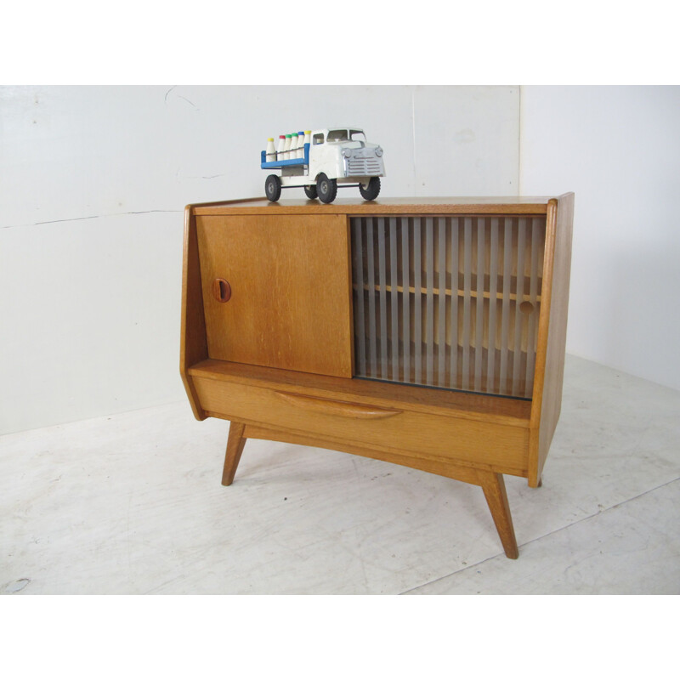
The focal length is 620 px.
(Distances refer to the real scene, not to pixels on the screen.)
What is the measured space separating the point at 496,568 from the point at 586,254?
187 cm

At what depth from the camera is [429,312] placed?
1570mm

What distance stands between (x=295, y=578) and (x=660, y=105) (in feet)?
7.33

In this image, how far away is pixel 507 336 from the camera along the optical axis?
149 centimetres

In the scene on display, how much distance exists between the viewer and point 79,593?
1535 mm

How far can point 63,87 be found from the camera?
233 cm

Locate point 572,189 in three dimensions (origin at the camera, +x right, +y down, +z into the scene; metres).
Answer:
(1.11, -0.72, 2.96)

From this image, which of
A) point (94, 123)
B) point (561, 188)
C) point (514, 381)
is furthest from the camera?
point (561, 188)

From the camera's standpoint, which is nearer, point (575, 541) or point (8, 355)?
point (575, 541)

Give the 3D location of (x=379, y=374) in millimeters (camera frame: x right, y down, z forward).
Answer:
(108, 94, 1690)

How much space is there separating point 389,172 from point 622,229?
42.0 inches

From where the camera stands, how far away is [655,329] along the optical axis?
8.59 ft

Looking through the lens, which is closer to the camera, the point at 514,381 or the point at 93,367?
the point at 514,381

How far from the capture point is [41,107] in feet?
7.59

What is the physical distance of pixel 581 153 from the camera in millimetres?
2867

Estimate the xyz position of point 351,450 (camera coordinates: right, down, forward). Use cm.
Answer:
(3, 30, 169)

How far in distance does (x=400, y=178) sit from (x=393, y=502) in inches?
65.3

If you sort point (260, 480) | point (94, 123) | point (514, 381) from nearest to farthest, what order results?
point (514, 381) < point (260, 480) < point (94, 123)

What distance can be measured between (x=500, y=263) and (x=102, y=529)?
1.34 metres

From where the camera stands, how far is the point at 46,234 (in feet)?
7.94

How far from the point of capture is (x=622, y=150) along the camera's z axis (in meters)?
2.65

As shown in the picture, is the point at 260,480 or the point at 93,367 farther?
the point at 93,367

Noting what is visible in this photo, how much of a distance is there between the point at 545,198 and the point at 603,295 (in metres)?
1.54
